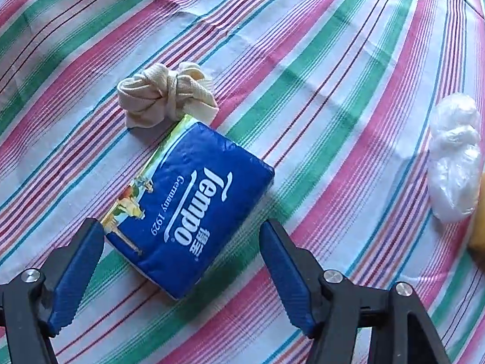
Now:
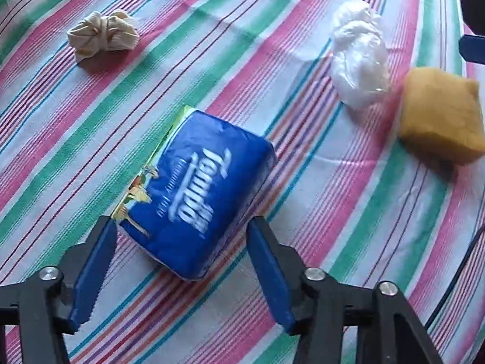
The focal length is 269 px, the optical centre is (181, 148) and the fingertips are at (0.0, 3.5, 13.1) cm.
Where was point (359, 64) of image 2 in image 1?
[463, 184]
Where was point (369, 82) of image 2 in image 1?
[466, 202]
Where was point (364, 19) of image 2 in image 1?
[472, 123]
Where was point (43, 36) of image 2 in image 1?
[79, 76]
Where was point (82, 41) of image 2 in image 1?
[140, 105]
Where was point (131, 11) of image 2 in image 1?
[200, 56]
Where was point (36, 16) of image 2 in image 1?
[69, 47]
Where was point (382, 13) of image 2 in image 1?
[463, 89]
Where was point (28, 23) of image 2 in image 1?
[59, 56]
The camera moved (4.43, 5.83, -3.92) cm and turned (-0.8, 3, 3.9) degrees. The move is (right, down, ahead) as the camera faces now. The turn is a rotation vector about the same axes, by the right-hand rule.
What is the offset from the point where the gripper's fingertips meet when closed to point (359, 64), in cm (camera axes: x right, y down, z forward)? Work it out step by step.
Match in image 1: (463, 184)
Lens distortion: too large to triangulate
Depth ~ 13.8 cm
Right of the camera ~ 11.4 cm
Down from the camera ~ -5.3 cm
Offset = (right, down, depth) - fingertips = (11.4, -5.3, 13.8) - (0.0, 3.5, 13.1) = (11.4, -8.8, 0.7) cm
Would the fingertips close on that exact spot? no
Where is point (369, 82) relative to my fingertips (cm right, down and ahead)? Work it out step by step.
Match in image 1: (466, 202)
Lens distortion: too large to triangulate
Depth ~ 13.8 cm
Right of the camera ~ 12.1 cm
Down from the camera ~ -4.2 cm
Offset = (right, down, depth) - fingertips = (12.1, -4.2, 13.8) - (0.0, 3.5, 13.1) = (12.1, -7.7, 0.7) cm
Would the fingertips close on that exact spot? no
